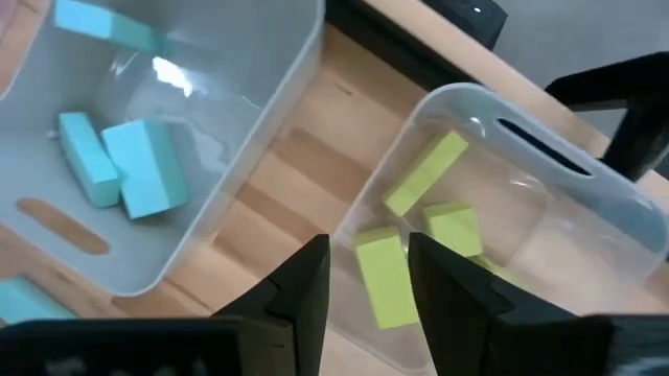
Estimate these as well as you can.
Would the yellow-green block near [446, 146] have to shift right in the image to move horizontally toward the blue block near [138, 142]? no
For someone facing the lens head-on, which arm, right or left, would have to reach across their body to touch the yellow-green block near [446, 146]? right
